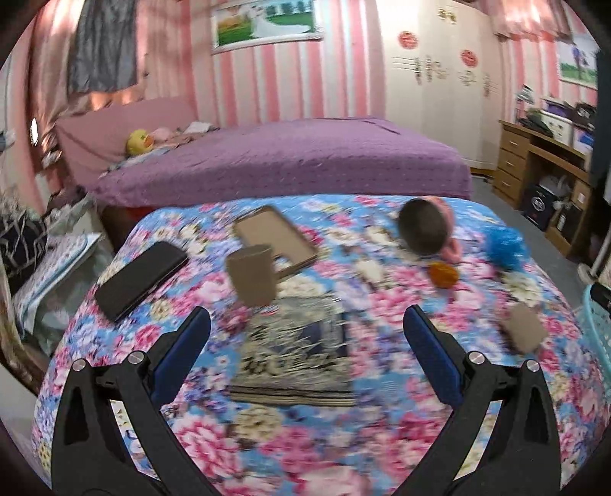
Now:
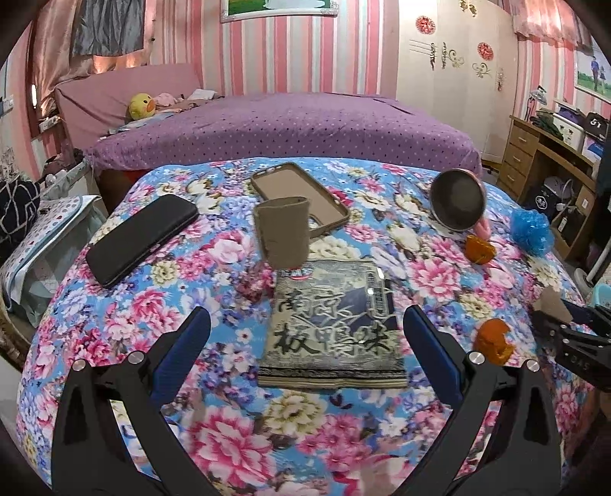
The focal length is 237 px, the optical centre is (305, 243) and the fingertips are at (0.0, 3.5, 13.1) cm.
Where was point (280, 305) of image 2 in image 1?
[250, 337]
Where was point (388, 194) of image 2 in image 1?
[358, 228]
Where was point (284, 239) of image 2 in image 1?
[251, 282]
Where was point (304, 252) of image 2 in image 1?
[271, 291]
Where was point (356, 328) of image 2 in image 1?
[310, 355]
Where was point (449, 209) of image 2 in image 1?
[416, 237]
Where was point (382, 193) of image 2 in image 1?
[352, 227]
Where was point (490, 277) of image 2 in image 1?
[455, 300]
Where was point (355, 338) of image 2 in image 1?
[309, 364]
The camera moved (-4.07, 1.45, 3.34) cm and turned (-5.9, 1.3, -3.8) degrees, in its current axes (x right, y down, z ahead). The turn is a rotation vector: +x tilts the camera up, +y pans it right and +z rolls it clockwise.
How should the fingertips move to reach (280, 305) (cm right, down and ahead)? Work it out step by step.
In image 1: (250, 337)
Lens distortion: too large to triangulate
Estimated depth ≈ 16.9 cm
Right of the camera ≈ -1.8 cm
Down from the camera ≈ 4.6 cm
Offset = (right, down, depth) - fingertips = (-1.8, 4.6, 16.9) - (0.0, 3.5, 13.1) = (-1.8, 1.1, 3.8) cm
Between the fingers? no
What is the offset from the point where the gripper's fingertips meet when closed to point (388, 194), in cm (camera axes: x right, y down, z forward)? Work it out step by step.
In image 1: (358, 228)
Lens distortion: too large to triangulate
Estimated depth ≈ 30.5 cm
Right of the camera ≈ 11.3 cm
Down from the camera ≈ -6.7 cm
Offset = (right, down, depth) - fingertips = (11.3, -6.7, 30.5) - (0.0, 3.5, 13.1) = (11.3, -10.2, 17.4) cm
Between the fingers? no
